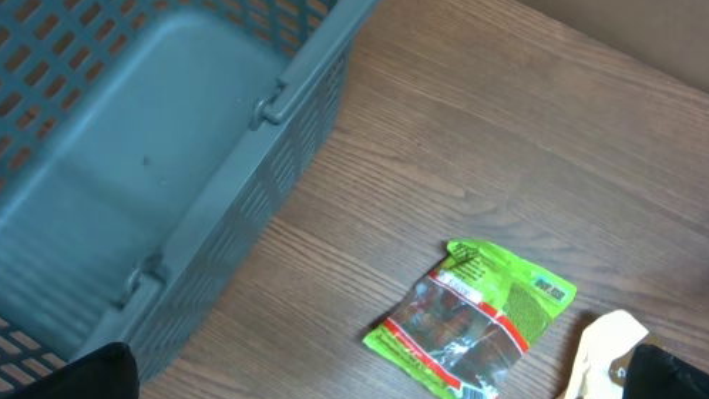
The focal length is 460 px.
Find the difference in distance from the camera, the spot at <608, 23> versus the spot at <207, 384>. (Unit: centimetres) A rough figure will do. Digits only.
8
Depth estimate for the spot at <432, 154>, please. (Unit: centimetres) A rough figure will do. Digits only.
52
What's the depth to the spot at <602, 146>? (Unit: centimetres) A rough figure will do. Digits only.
52
